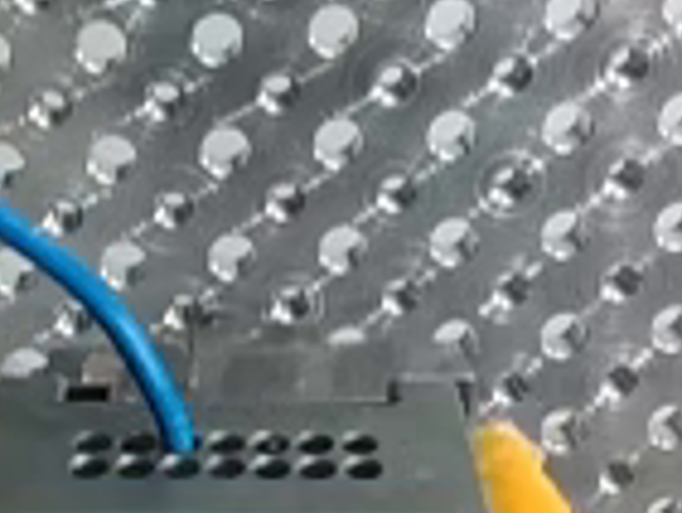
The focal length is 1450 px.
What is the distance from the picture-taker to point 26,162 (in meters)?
0.253

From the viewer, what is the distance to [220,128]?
9.99 inches

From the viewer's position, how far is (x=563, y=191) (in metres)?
0.265

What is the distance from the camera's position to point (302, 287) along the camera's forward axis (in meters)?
0.266

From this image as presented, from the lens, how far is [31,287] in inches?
10.30

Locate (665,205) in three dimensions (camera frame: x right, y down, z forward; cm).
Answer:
(5.8, -0.9, 26.8)

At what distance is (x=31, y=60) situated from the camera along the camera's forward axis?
0.246 m

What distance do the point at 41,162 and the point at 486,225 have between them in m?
0.081

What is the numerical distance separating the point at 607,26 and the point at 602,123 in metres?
0.017

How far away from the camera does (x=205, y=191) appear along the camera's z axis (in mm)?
258

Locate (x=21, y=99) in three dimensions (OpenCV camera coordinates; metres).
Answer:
(-0.055, -0.027, 0.249)

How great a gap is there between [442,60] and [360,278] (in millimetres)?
42

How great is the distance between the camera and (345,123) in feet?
0.841

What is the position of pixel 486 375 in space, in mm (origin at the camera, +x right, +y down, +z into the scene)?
(27, 22, 276)

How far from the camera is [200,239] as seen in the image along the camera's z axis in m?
0.261
